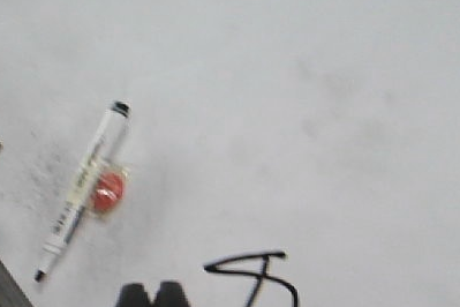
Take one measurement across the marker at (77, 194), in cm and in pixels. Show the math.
Physical size: about 13.6 cm
Edge pixels: (35, 280), (123, 104)
Apparent size = sqrt((123 - 35)^2 + (280 - 104)^2) = 197 px
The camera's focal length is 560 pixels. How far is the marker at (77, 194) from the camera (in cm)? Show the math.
Distance from the camera = focal length * physical size / apparent size = 560 * 13.6 / 197 = 38.7 cm
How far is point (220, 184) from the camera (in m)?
0.375
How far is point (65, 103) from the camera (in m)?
0.458
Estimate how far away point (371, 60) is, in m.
0.360
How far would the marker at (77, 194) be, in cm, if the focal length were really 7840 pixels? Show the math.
Distance from the camera = focal length * physical size / apparent size = 7840 * 13.6 / 197 = 541.2 cm
